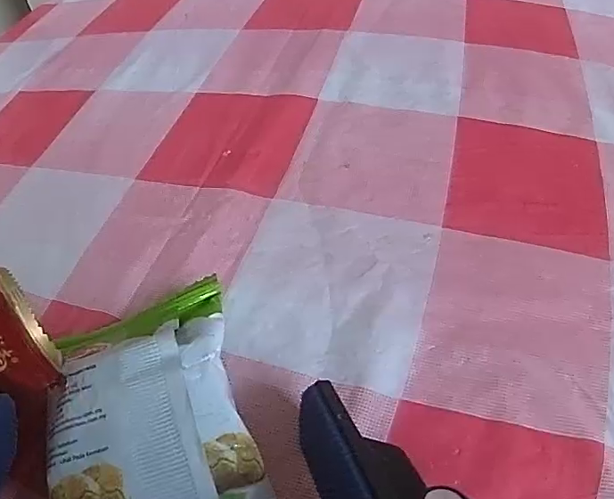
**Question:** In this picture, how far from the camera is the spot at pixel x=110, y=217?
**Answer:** ~18.2 centimetres

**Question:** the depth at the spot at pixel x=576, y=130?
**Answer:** ~18.6 centimetres

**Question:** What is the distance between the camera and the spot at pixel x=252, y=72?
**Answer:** ~23.1 centimetres

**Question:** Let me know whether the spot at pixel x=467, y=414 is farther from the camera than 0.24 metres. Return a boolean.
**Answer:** false

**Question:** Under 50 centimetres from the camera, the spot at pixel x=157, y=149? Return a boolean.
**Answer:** true

